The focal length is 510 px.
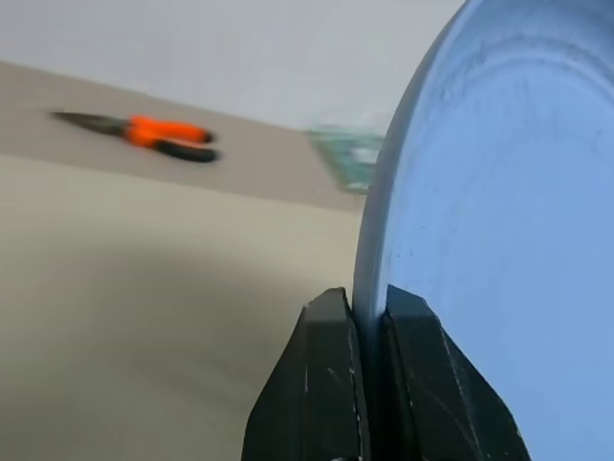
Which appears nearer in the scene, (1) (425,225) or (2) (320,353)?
(2) (320,353)

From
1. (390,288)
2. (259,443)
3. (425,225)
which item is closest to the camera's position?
(259,443)

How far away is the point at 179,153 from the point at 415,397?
492 mm

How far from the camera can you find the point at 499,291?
13.4 centimetres

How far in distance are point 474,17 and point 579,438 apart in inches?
4.84

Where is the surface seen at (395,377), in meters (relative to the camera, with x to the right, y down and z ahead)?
(0.012, 0.020, 0.069)

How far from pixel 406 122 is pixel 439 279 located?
4.6 centimetres

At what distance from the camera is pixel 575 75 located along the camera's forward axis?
16.2 cm

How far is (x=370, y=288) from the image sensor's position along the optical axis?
0.272ft

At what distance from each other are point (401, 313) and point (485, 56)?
89mm

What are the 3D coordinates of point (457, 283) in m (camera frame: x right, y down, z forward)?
(0.037, 0.013, 0.127)

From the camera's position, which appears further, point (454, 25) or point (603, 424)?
point (603, 424)

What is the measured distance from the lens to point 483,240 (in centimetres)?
13.3

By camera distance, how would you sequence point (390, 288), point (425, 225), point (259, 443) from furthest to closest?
point (425, 225), point (390, 288), point (259, 443)

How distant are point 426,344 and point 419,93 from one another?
49 mm

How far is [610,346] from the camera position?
162 mm

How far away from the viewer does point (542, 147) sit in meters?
0.151

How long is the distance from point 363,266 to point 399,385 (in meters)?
0.025

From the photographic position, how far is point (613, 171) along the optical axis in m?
0.172

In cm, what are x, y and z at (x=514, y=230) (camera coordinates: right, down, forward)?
(5.7, 0.0, 14.0)

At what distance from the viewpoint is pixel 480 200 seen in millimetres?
135

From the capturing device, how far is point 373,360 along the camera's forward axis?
3.10 inches

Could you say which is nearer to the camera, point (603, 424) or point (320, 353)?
point (320, 353)
